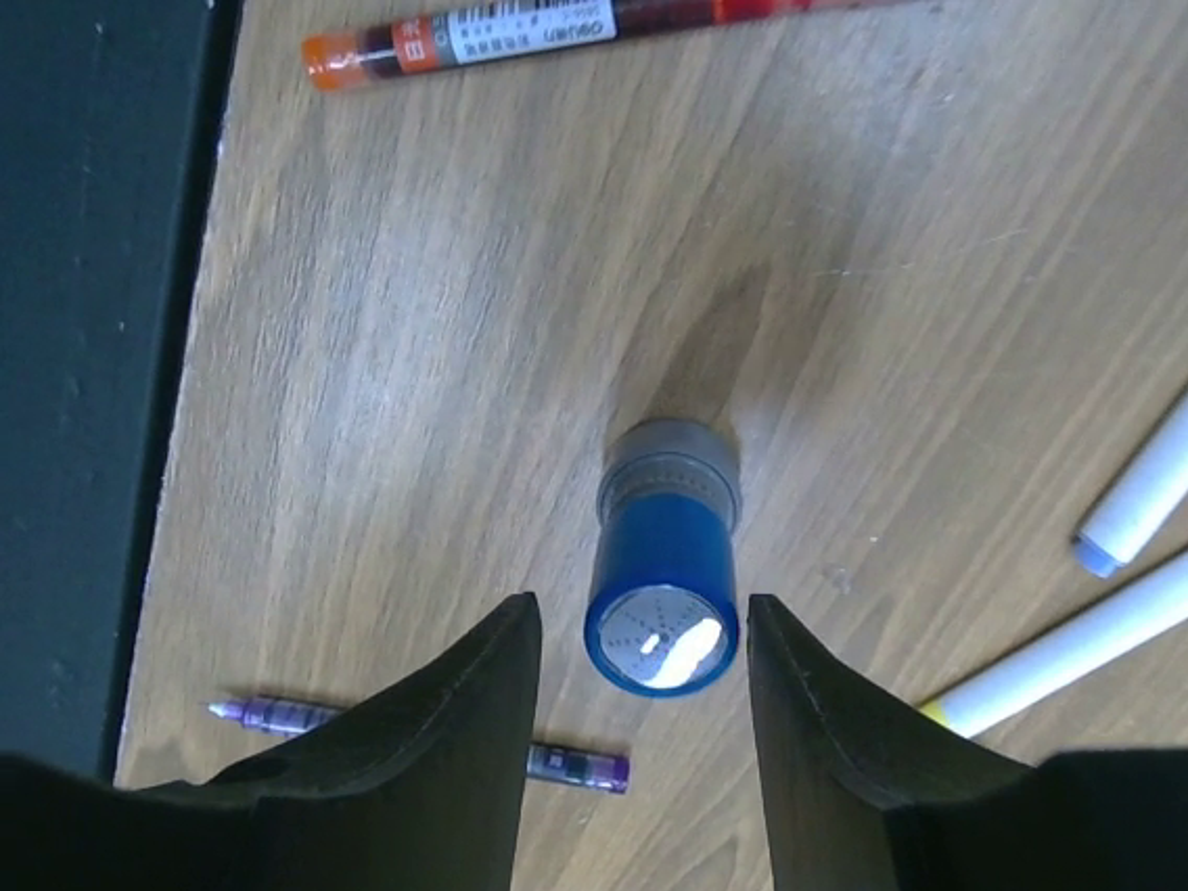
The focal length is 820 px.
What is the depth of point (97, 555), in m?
0.213
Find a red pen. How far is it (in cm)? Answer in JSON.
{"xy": [463, 38], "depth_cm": 14.7}
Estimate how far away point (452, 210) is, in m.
0.170
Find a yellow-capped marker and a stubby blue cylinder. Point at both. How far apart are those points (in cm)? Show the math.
Yellow-capped marker: pixel (1109, 630), depth ≈ 20.6 cm
Stubby blue cylinder: pixel (664, 567), depth ≈ 13.9 cm
Difference in the image plane ≈ 11.4 cm
Depth difference = 20.6 - 13.9 = 6.7 cm
Distance = sqrt(difference in the image plane^2 + depth difference^2) = sqrt(11.4^2 + 6.7^2) = 13.2 cm
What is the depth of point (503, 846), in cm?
11.6
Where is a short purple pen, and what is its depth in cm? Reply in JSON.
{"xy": [580, 768], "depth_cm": 23.5}
